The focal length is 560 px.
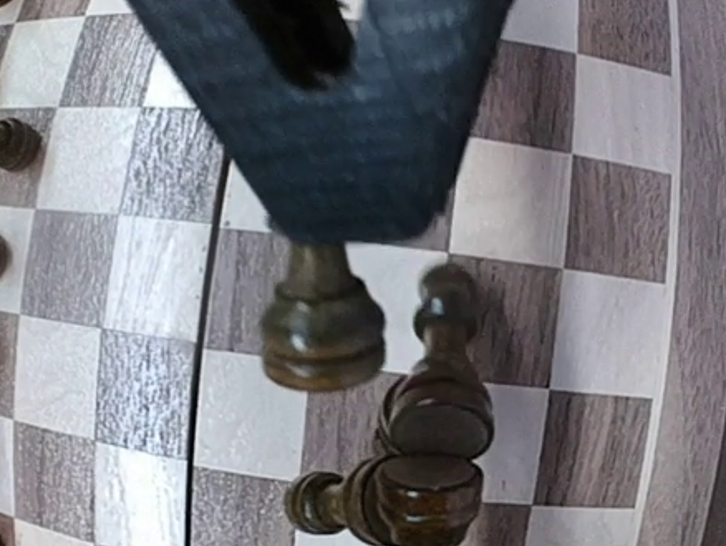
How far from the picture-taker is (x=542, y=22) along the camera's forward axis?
5.59 inches

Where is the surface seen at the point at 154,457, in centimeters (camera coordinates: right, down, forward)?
(-5.5, 4.7, 13.6)

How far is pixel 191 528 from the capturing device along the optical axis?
134 millimetres

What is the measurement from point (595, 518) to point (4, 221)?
0.19 m

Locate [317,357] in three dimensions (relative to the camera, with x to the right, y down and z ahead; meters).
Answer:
(-0.005, 0.010, 0.064)

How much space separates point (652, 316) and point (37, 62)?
195 mm

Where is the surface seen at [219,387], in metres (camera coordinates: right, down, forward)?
(-0.036, 0.028, 0.136)

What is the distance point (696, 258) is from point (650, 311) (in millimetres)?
21

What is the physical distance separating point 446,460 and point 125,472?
9.7 centimetres

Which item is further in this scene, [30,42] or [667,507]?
[30,42]

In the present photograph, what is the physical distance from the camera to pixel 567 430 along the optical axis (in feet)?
0.43

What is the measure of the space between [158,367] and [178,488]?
0.03 m

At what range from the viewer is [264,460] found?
0.13 m

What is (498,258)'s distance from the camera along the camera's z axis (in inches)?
5.38

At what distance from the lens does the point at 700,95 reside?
0.14 m

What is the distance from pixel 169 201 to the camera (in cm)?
14.2

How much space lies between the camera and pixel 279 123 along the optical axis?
4.8 centimetres

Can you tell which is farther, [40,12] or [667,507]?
[40,12]

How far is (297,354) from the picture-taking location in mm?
64

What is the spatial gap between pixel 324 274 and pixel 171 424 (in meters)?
0.09
